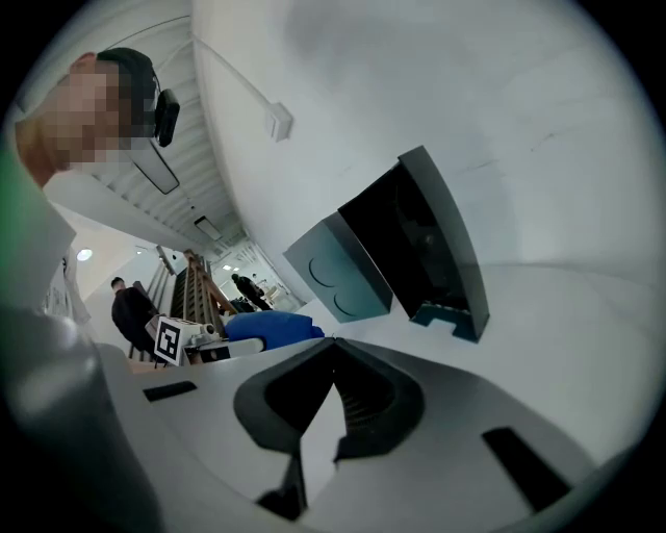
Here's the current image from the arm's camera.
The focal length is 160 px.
Which is nearer in depth, the spot at x=340, y=265 or the cloth located at x=272, y=327?
(A) the spot at x=340, y=265
(B) the cloth located at x=272, y=327
(B)

Tell me the distance from the viewpoint to the spot at x=383, y=172.
(A) 40.6 centimeters
(B) 28.8 centimeters
(B)

Give the 3D distance separating the cloth located at x=272, y=327 and the spot at x=383, y=172.
(A) 35.1 centimeters
(B) 19.3 centimeters
(A)

Say whether the spot at x=353, y=192 sits closer to the lens than the spot at x=463, y=162 does.
(A) No
(B) Yes
(A)

Please compute the straight-line distance between the spot at x=446, y=340 and the spot at x=353, y=192.
(A) 37.4 centimeters
(B) 107.7 centimeters
(C) 63.5 centimeters
(D) 182.7 centimeters
(A)

What depth does the camera see the spot at x=454, y=316 at?
(A) 9.4 centimeters
(B) 20.5 centimeters
(B)

What's the as-the-crow-flies distance from the spot at x=454, y=316 to the spot at x=340, y=265?
(A) 11.0 centimeters
(B) 21.9 centimeters
(B)

